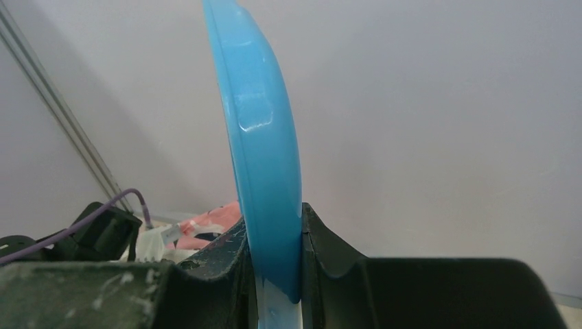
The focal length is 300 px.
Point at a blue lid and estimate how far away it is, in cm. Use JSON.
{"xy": [253, 92], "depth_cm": 8.7}
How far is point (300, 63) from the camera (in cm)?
47.5
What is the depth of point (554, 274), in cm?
53.7
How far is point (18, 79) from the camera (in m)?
0.66
